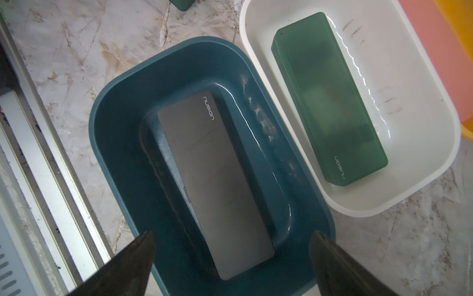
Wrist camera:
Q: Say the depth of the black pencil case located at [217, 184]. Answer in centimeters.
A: 19.2
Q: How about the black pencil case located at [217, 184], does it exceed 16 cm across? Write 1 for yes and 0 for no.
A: 0
